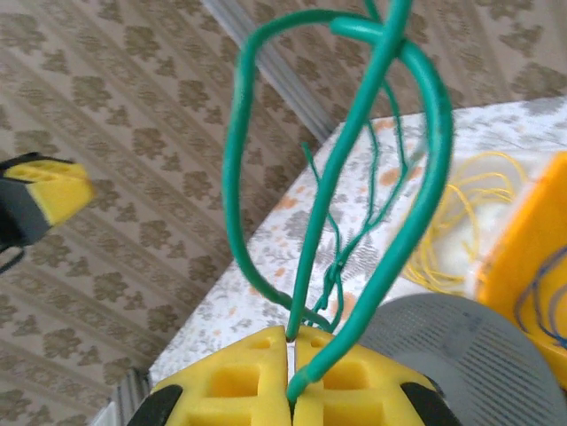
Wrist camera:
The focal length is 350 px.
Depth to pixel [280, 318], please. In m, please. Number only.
0.542

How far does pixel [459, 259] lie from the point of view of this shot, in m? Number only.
0.395

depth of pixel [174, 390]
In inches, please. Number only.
2.4

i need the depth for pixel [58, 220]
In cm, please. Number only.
26.1

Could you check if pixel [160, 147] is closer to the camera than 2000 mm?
yep

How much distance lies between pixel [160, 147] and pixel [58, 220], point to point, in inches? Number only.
19.7

